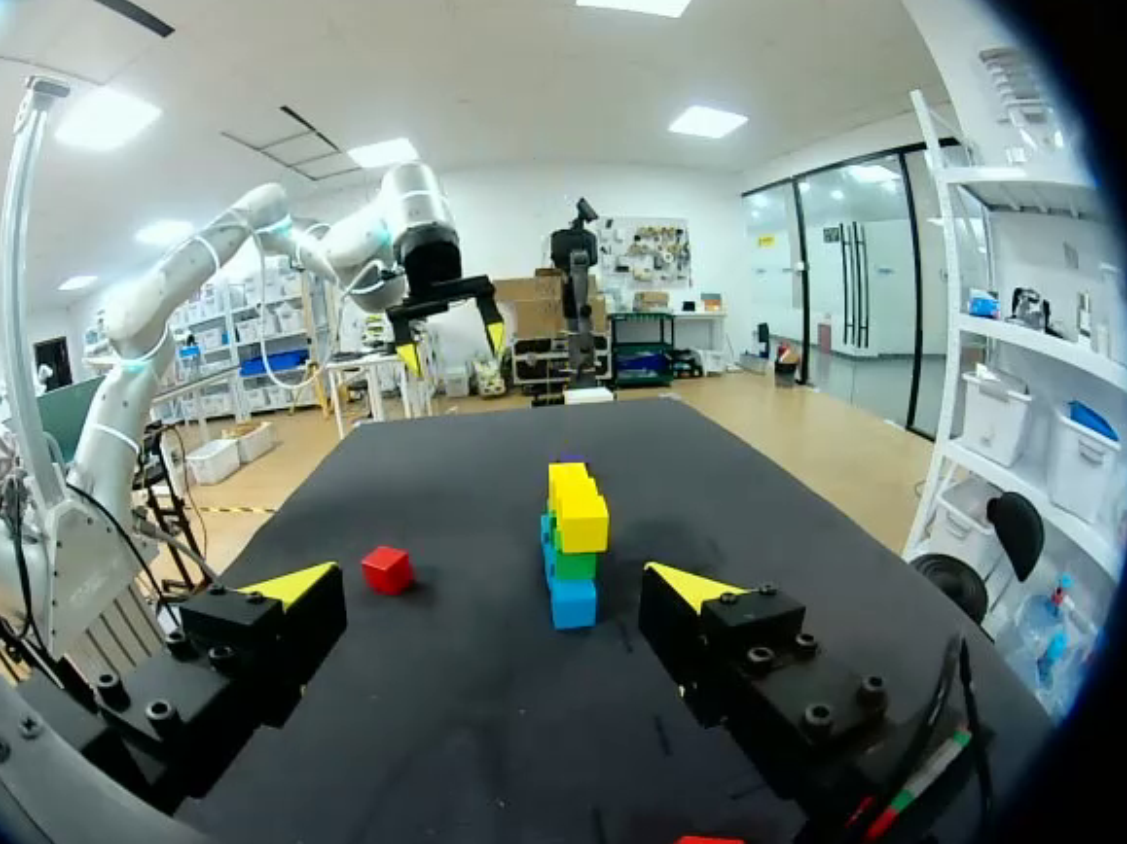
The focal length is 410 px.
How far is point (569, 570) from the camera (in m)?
0.28
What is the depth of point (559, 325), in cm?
388.1
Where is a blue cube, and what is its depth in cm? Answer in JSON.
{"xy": [575, 599], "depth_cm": 26.6}
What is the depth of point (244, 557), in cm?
37.2
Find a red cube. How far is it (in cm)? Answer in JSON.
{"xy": [388, 566], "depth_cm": 31.8}
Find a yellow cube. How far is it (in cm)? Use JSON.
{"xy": [582, 522], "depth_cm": 26.2}
